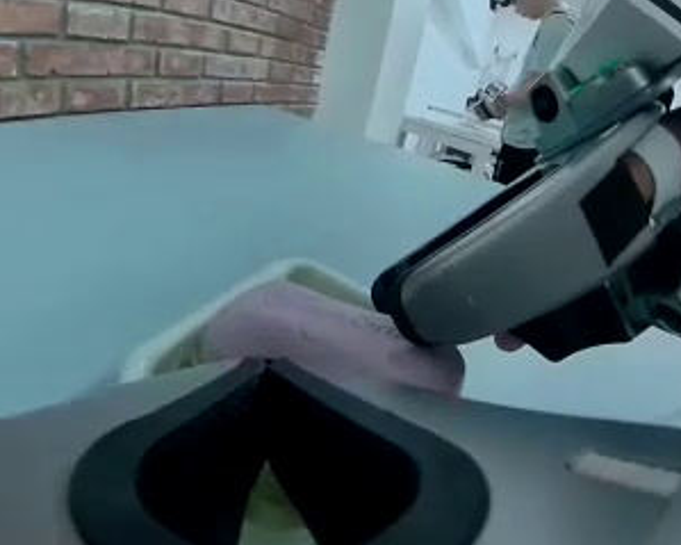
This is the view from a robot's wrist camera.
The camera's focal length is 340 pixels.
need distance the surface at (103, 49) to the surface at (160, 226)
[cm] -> 38
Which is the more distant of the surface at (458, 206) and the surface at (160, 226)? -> surface at (458, 206)
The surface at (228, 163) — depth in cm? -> 39
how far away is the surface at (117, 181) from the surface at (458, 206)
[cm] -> 43
